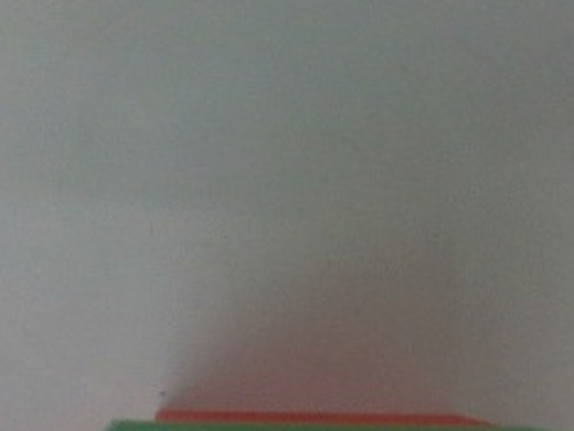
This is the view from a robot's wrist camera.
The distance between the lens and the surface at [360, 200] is 7.3 in.
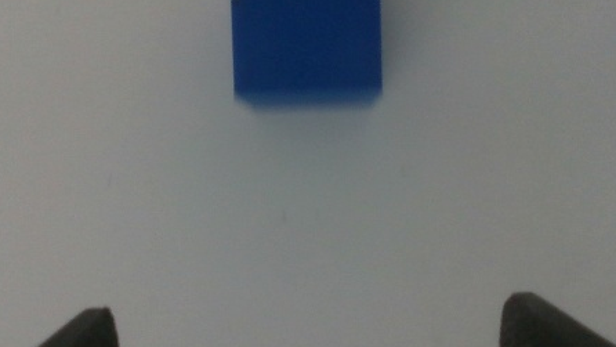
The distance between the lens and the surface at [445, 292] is 10.2 in.
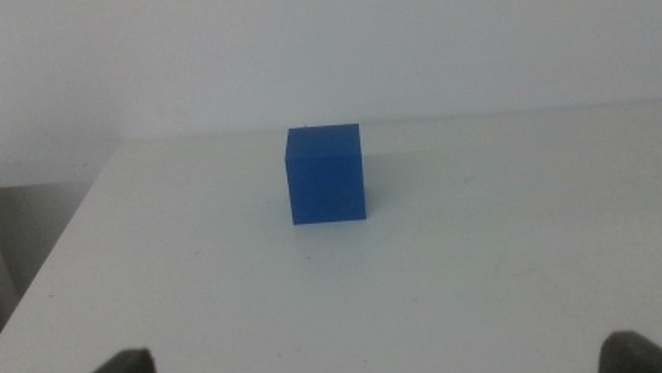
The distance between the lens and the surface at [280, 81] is 24.6 in.
